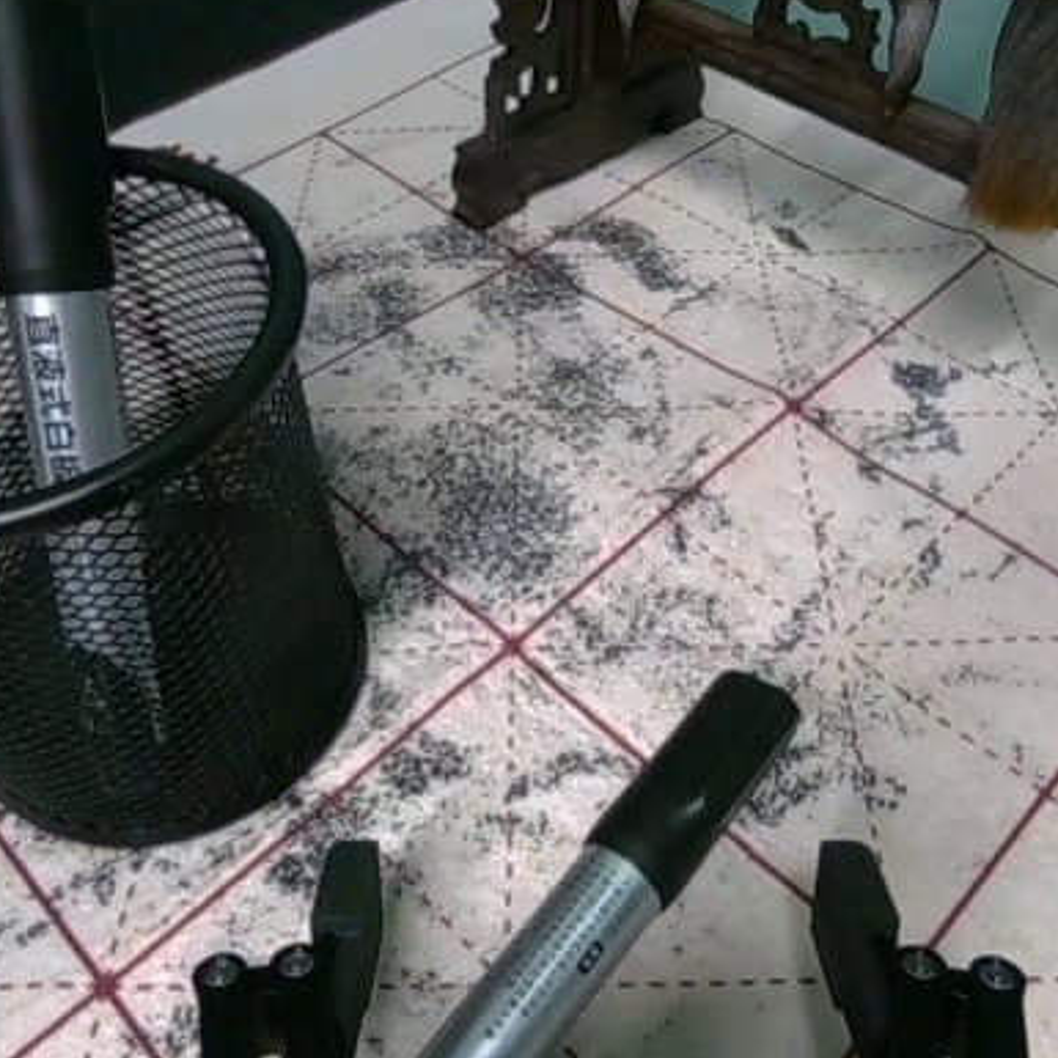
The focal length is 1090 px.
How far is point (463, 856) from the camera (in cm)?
20.5
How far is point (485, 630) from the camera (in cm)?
23.7
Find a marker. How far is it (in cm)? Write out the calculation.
Position in the image: (572, 946)
Edge pixels: (549, 893), (625, 952)
Size in pixels = √((625 - 549)² + (952 - 893)²) = 96 px
Real size ≈ 1.6 cm
Distance from the camera = focal length × real size / size in pixels = 1090 × 1.6 / 96 = 18.2 cm
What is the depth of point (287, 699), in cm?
20.1
